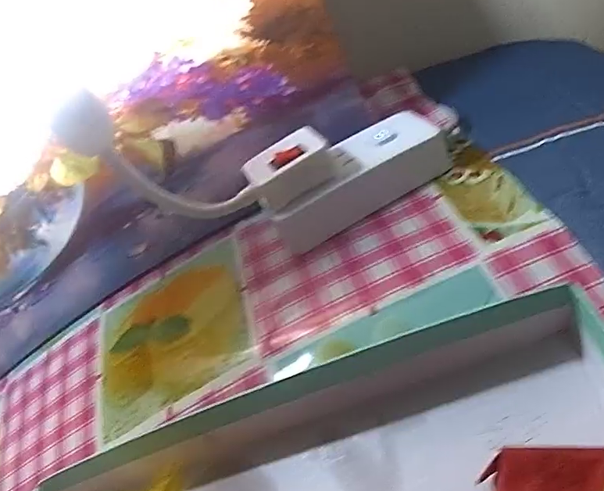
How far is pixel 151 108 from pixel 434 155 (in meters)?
0.187

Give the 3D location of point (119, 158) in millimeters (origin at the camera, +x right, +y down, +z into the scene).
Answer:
(-100, -52, 248)

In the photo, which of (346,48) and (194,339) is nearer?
(194,339)

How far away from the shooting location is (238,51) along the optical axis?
0.301m

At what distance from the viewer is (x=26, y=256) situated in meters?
0.334

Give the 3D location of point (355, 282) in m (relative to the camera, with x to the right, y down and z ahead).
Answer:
(0.028, 0.020, 0.256)

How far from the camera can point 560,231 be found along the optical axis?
22.7 cm

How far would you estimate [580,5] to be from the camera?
1.286 ft

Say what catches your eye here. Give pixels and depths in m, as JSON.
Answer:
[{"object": "white tray", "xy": [337, 376], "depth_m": 0.190}]

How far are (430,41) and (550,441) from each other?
0.378 metres

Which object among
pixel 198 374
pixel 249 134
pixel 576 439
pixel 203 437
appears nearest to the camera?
pixel 576 439

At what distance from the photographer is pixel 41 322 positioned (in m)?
0.356

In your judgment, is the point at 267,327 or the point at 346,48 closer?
the point at 267,327

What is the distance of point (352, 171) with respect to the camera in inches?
11.06

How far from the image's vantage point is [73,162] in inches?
12.38

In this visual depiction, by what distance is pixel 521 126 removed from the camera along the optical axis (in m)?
0.308

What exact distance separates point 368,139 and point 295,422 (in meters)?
0.181

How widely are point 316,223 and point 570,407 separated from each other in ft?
0.570
